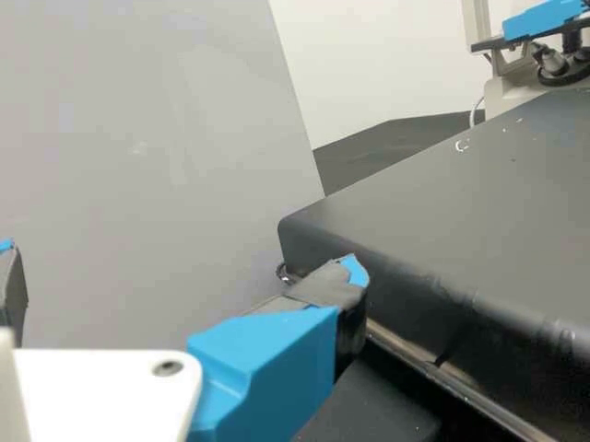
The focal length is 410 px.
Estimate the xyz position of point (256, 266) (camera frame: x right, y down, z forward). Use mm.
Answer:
(-27, 33, 309)

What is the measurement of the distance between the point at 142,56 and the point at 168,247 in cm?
11.8

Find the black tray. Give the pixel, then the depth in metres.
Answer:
[479, 212], 0.221 metres

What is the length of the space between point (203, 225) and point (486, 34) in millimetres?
493

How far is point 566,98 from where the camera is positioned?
0.358 metres

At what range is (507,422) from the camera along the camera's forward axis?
151mm

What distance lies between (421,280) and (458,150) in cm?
17.5

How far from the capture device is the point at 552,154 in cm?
26.1

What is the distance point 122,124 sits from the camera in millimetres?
247

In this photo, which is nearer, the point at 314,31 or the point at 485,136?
the point at 485,136

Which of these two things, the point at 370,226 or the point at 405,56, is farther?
the point at 405,56

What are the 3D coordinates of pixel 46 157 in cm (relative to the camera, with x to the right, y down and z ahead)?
(-13.5, -3.5, 22.9)

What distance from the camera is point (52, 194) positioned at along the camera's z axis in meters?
0.232

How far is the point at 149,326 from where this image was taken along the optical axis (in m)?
0.269

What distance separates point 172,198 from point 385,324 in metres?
0.154

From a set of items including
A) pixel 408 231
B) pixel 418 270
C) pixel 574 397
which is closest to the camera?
pixel 574 397

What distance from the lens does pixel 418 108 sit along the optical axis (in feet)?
3.029

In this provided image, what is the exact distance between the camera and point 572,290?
148 millimetres
